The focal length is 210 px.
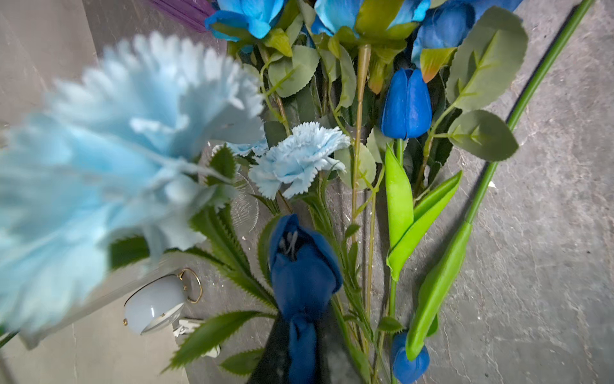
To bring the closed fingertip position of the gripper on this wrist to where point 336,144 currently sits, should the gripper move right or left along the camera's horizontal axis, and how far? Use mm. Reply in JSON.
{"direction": "right", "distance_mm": 19}

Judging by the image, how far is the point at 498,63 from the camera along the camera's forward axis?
113 mm

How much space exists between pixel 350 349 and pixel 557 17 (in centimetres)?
21.7

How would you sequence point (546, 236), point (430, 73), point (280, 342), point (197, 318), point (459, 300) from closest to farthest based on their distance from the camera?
1. point (280, 342)
2. point (430, 73)
3. point (546, 236)
4. point (459, 300)
5. point (197, 318)

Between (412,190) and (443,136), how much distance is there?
0.05m

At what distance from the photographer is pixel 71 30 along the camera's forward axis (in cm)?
41.7

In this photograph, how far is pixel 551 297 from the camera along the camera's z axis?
0.546 feet

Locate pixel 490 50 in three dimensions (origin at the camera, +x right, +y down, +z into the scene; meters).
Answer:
(0.097, -0.066, 0.112)

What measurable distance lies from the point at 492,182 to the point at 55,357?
0.68 m

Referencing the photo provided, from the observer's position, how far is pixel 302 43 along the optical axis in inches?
6.14

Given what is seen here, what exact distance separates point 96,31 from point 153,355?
647 mm

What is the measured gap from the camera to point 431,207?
175 mm

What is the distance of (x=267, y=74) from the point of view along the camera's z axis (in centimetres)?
15.9

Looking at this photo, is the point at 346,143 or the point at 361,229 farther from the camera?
the point at 361,229

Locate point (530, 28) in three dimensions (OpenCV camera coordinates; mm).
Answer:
(148, -96, 141)

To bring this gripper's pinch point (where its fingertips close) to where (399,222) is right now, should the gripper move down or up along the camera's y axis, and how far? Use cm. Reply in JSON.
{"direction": "up", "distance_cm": 2.1}

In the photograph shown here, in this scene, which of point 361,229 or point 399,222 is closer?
point 399,222

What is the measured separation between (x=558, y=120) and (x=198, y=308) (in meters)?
0.55

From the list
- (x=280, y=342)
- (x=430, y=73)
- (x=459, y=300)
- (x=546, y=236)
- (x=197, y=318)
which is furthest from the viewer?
(x=197, y=318)

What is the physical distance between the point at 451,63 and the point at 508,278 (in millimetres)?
169

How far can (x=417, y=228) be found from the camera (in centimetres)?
17.7

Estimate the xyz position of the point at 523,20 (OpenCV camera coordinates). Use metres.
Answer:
(0.144, -0.101, 0.142)

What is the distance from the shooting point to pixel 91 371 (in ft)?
1.35

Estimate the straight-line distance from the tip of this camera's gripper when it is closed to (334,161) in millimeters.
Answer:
83

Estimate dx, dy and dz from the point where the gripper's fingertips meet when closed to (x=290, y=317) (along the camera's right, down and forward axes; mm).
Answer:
(-6, -7, -21)

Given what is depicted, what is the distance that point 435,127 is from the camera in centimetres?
14.1

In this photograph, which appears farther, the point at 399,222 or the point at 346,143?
the point at 399,222
